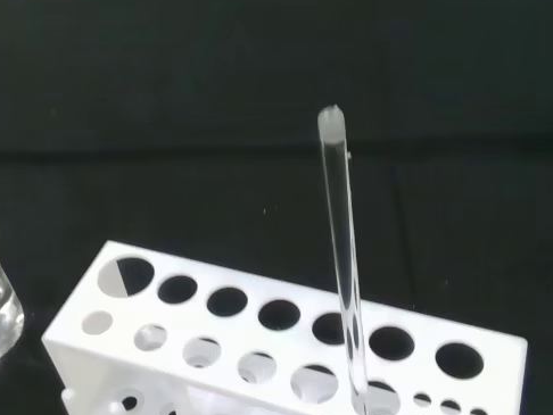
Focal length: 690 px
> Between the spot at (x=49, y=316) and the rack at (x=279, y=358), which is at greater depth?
The spot at (x=49, y=316).
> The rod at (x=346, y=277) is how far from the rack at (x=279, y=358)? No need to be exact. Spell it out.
Nine centimetres.
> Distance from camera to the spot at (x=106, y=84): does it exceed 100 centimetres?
No.
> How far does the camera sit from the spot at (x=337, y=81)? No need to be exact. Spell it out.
Sixty-four centimetres.
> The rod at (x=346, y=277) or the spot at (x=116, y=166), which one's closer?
The rod at (x=346, y=277).
